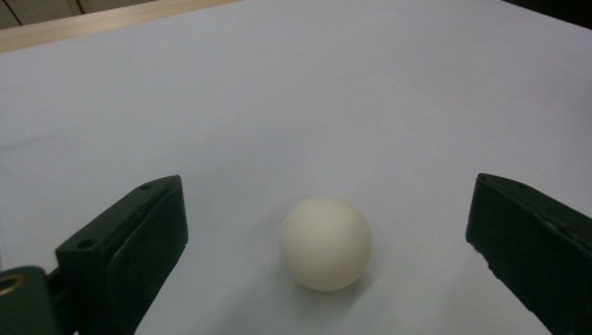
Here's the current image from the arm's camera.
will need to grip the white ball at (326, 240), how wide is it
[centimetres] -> 3.7
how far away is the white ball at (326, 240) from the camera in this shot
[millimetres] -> 116
